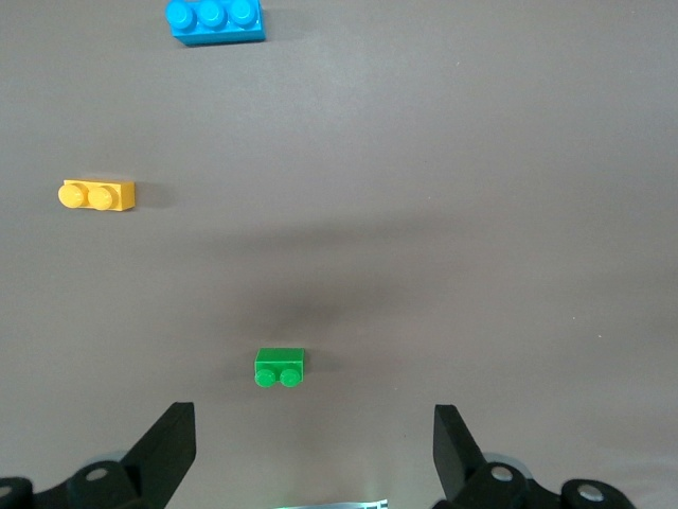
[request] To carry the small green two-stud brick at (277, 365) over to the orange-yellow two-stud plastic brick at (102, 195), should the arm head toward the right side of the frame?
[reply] no
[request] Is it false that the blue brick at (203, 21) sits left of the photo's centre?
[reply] no
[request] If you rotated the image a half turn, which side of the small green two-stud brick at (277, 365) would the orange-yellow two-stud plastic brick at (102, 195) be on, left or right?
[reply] right
